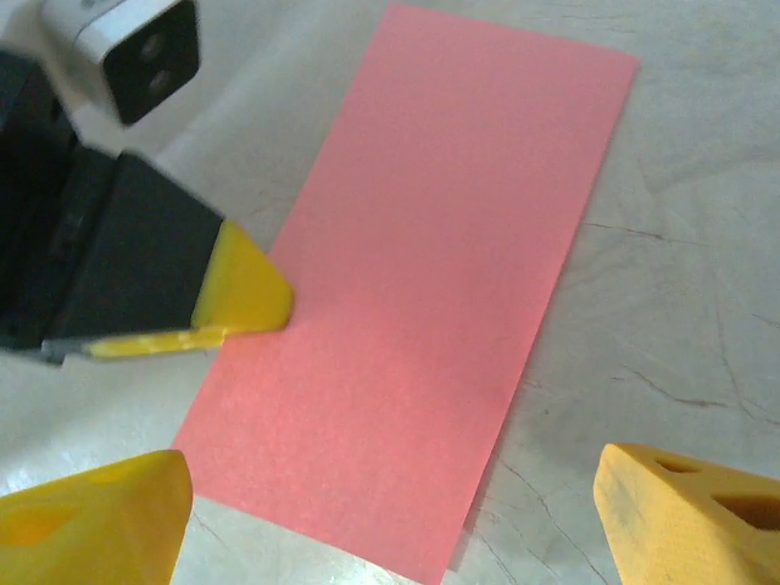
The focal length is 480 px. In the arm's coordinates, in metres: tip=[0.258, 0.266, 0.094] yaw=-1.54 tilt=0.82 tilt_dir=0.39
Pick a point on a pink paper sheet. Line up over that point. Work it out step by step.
Pink paper sheet: pixel (345, 427)
Where the gripper would land: (476, 458)
Error right in the picture ≈ -0.047 m
Error up in the picture ≈ 0.011 m
Picture right, in the arm's axes = (cos(yaw), sin(yaw)) = (cos(-1.54), sin(-1.54)) = (0.031, -1.000)
Picture up, in the arm's axes = (-sin(yaw), cos(yaw)) = (1.000, 0.031)
Move = error right × picture right + error up × picture up = -0.047 × (0.031, -1.000) + 0.011 × (1.000, 0.031) = (0.010, 0.047) m
New position = tip + move = (0.258, 0.266) + (0.010, 0.047) = (0.268, 0.313) m
Distance to move = √(0.010² + 0.047²) = 0.048 m
Lined up already (within 0.02 m)? 0.048 ≥ 0.02, so no
